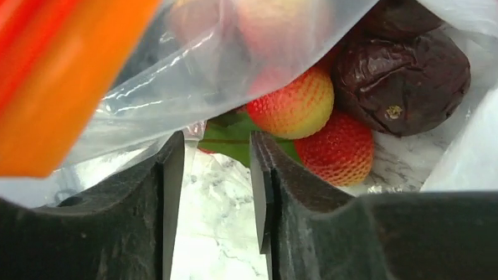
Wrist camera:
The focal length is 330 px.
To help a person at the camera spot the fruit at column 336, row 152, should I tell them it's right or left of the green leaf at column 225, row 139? right
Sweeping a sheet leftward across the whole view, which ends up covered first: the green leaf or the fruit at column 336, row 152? the fruit
